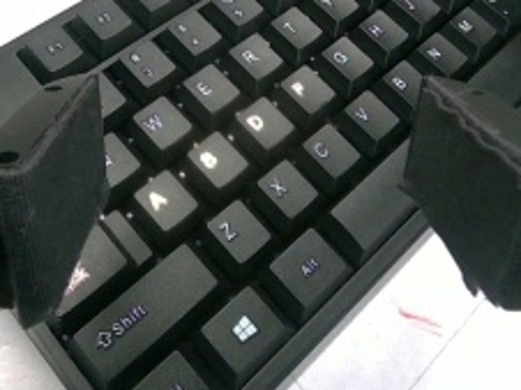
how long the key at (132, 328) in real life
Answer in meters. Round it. Roughly 0.04 m at its longest.
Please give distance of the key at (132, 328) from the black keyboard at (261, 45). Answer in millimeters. Just about 93 mm.
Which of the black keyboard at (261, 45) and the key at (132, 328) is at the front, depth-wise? The key is nearer.
